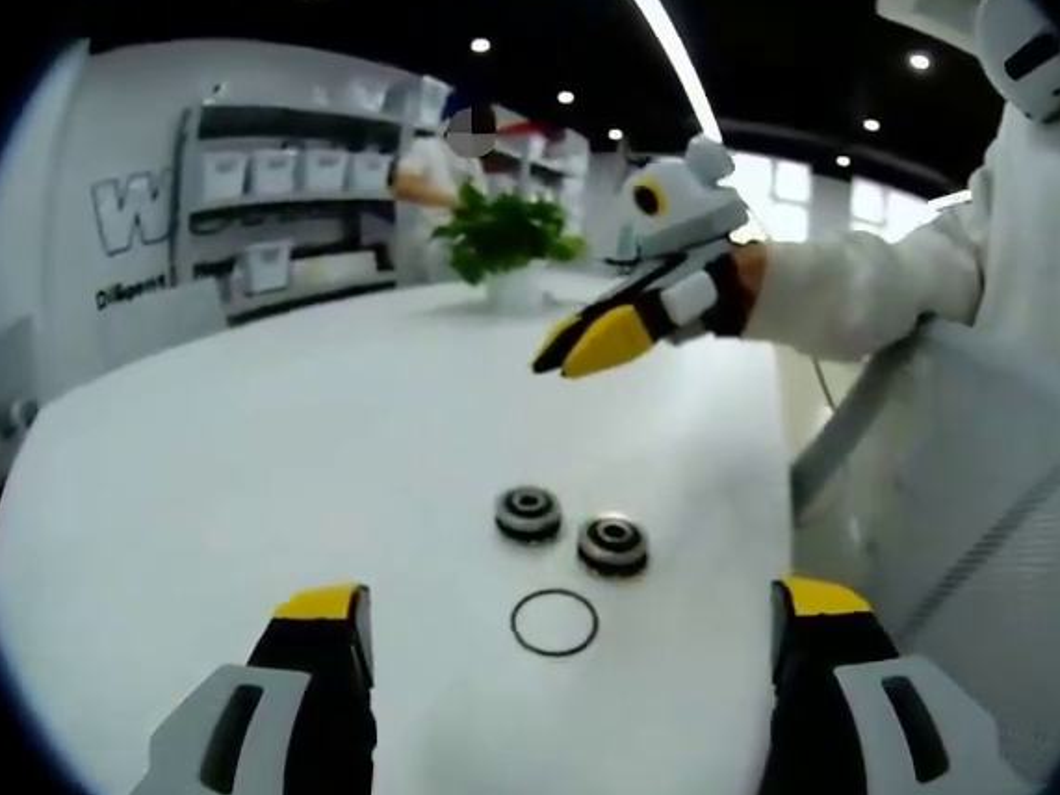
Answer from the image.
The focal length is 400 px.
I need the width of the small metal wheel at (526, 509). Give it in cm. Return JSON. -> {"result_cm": 3.9}
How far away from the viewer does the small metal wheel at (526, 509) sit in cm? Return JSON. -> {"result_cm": 23.3}
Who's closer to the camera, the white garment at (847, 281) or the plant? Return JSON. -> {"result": "white garment"}
